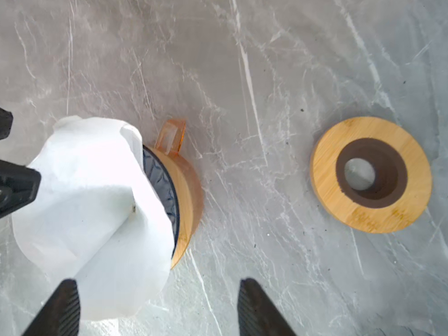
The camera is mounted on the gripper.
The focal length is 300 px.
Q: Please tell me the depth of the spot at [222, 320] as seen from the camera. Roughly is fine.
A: 13 in
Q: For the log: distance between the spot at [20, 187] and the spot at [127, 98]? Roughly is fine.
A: 9 in
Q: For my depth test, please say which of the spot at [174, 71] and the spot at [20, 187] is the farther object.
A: The spot at [174, 71]
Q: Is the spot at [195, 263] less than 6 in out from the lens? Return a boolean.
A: False
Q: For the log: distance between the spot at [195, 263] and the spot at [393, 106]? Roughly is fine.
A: 10 in
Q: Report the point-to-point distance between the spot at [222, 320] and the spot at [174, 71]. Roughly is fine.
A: 10 in
